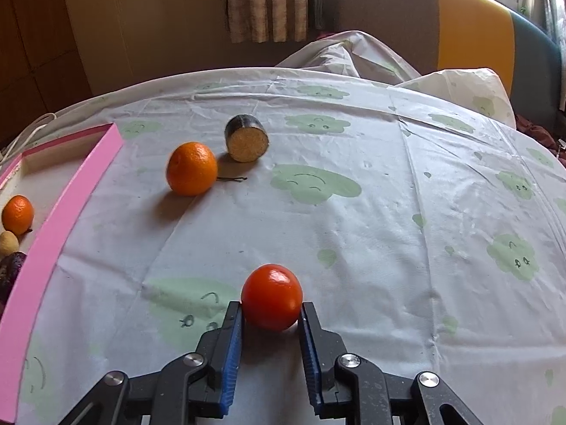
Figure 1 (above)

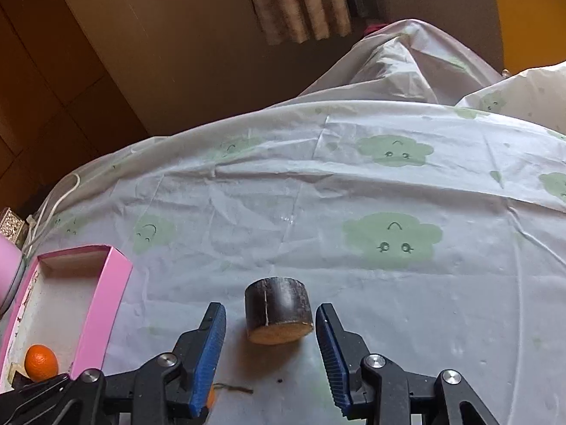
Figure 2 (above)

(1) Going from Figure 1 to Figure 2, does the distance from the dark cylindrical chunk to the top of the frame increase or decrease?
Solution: Increase.
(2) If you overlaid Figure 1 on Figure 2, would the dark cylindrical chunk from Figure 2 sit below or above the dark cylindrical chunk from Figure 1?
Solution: Below.
